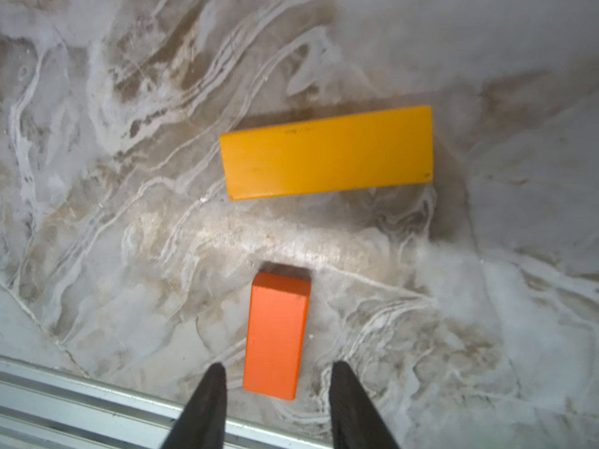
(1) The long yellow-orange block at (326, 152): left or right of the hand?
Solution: right
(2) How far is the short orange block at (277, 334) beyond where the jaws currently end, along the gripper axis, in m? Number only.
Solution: 0.053
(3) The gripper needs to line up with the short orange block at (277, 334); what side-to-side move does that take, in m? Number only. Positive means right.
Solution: -0.002
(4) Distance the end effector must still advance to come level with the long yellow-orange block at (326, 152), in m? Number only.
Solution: 0.068
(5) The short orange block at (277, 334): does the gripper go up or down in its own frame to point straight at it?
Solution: down
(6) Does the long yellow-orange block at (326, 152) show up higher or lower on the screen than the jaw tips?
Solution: higher
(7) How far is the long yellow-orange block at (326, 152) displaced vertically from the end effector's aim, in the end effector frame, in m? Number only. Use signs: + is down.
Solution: -0.043
